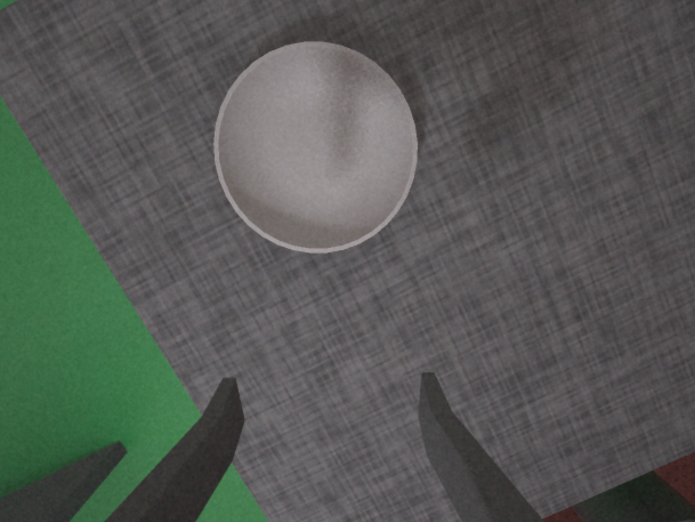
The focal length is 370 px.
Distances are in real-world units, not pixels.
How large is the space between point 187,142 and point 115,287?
3.202ft

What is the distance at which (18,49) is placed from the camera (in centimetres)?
24.9

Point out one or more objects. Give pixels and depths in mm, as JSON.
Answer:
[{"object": "bowl", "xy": [315, 146], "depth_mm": 260}]

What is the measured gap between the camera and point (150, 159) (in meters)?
0.26

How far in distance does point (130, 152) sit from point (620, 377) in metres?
0.41

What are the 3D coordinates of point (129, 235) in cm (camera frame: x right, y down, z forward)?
(-16.0, -1.8, 27.1)

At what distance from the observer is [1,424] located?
111.3 centimetres

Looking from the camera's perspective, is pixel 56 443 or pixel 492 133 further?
pixel 56 443

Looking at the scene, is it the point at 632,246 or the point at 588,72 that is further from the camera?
the point at 632,246

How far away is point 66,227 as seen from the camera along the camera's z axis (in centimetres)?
102.3

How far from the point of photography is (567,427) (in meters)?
0.30

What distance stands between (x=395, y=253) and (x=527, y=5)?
19.1cm

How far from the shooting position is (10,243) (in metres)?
1.03

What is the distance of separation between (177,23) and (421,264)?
237 mm

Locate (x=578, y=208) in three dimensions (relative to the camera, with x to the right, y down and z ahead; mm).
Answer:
(173, -39, 275)

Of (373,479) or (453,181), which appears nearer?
(453,181)

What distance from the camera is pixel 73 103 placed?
0.838 ft

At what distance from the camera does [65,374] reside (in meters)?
1.09
